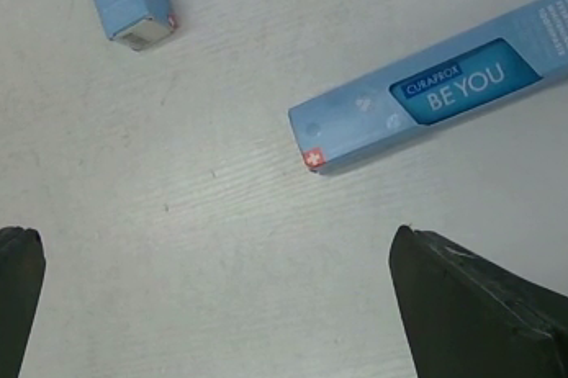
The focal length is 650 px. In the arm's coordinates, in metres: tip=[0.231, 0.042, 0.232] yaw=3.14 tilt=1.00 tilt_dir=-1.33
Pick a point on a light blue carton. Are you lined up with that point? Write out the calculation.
Light blue carton: pixel (560, 35)
Spot straight below the gripper: (354, 213)
Error right in the image ~ 0.105 m
Error up in the image ~ 0.087 m
Image right, in the arm's axes = (cos(yaw), sin(yaw)) = (cos(3.14), sin(3.14)) = (-1.000, 0.002)
Image up, in the arm's axes = (-sin(yaw), cos(yaw)) = (-0.002, -1.000)
Move = error right * image right + error up * image up = 0.105 * (-1.000, 0.002) + 0.087 * (-0.002, -1.000) = (-0.105, -0.087) m
New position = tip + move = (0.231, 0.042) + (-0.105, -0.087) = (0.126, -0.045) m
Distance to move = sqrt((-0.105)**2 + (-0.087)**2) = 0.136 m
Lined up (within 0.02 m)? 0.136 >= 0.02, so no
